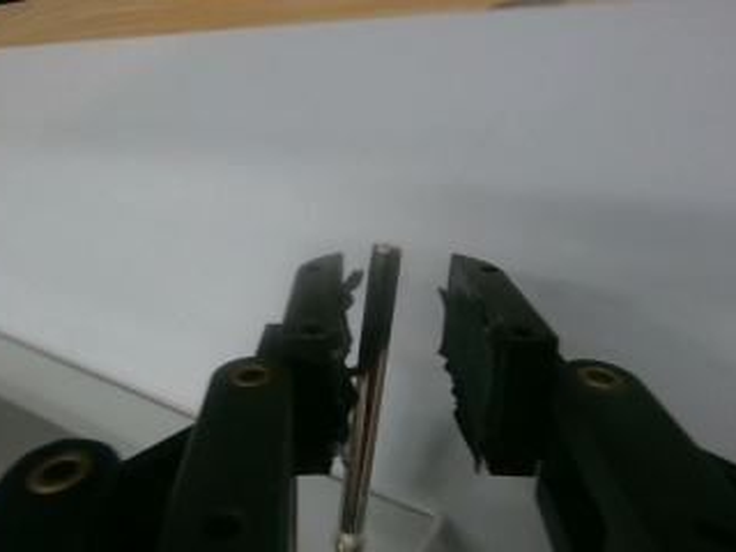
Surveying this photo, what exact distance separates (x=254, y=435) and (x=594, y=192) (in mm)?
123

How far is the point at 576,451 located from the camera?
2.46 inches

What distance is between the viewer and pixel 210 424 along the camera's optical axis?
0.202 feet

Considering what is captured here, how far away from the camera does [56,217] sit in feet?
0.76

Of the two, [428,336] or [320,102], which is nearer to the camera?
[428,336]

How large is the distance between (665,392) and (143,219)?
193 mm

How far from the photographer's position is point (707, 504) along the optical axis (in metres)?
0.05

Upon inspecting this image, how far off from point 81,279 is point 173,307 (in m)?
0.06

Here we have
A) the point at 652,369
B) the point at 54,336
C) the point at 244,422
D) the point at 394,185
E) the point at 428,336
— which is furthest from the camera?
the point at 54,336

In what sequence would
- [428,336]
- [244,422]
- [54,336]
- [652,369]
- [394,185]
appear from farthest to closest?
1. [54,336]
2. [394,185]
3. [428,336]
4. [652,369]
5. [244,422]

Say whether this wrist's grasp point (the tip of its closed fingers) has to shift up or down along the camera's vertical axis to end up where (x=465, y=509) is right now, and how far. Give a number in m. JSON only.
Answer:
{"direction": "down", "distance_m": 0.049}

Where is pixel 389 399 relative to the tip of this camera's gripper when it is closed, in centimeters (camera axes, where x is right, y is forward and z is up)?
(0.2, 2.4, -2.7)

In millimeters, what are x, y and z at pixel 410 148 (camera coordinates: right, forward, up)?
(15, 175, 45)

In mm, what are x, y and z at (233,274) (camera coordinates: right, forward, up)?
(-48, 176, 0)

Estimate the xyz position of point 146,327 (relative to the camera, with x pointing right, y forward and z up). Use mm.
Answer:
(-81, 178, -19)

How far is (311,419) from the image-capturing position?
75 mm

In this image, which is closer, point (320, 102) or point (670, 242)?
point (670, 242)

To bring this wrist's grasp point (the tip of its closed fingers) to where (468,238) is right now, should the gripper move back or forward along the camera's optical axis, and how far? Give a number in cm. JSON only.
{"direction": "forward", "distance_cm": 3.9}

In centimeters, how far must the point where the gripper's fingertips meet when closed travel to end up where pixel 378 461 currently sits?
4.5

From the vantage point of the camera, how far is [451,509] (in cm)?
11.9

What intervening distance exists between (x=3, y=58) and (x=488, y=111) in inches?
14.19

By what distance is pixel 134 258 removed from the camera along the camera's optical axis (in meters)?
0.20

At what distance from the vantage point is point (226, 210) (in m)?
0.19

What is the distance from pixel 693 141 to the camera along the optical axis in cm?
14.2

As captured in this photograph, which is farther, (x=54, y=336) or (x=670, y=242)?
(x=54, y=336)

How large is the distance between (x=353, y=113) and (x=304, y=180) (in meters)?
0.03

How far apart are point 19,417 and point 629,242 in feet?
0.70
